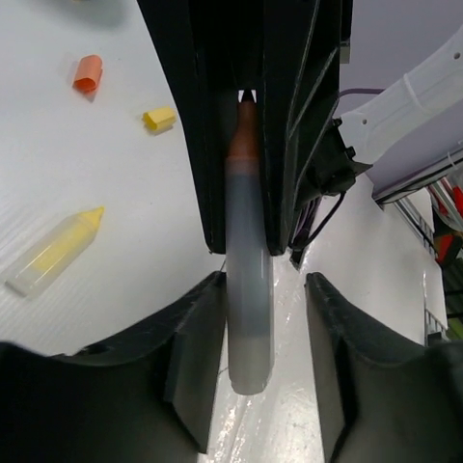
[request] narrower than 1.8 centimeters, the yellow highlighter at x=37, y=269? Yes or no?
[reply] no
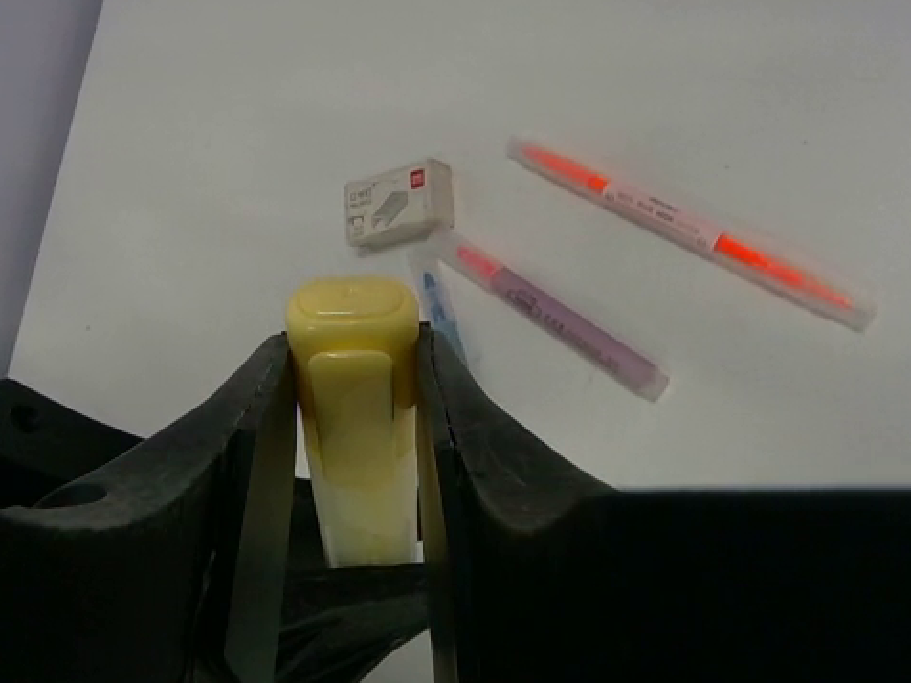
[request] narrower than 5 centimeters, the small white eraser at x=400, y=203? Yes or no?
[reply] yes
